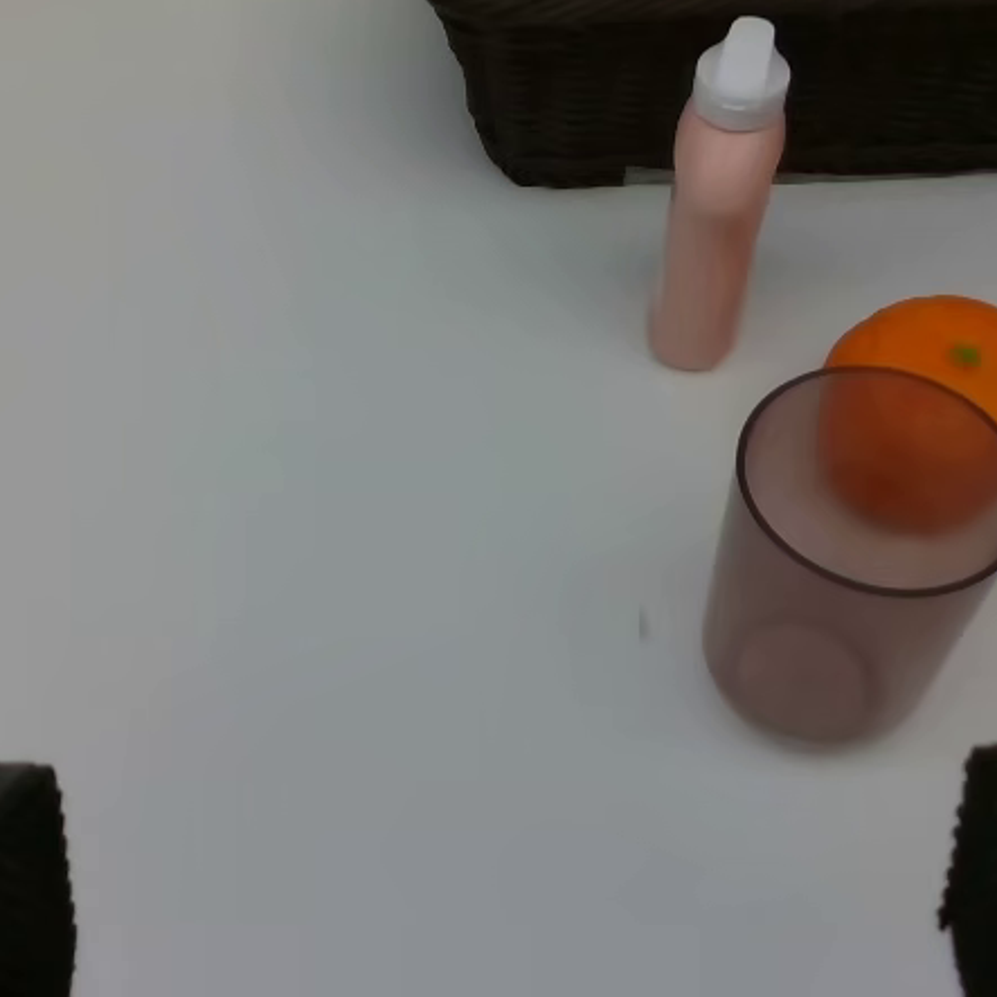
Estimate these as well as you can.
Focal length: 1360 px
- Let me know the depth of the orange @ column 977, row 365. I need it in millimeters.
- From the lens, the orange @ column 977, row 365 is about 418 millimeters away.
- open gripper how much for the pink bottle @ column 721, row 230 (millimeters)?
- Width-wise, the pink bottle @ column 721, row 230 comes in at 30 millimeters.
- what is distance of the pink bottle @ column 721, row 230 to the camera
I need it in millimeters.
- The pink bottle @ column 721, row 230 lies at roughly 435 millimeters from the camera.
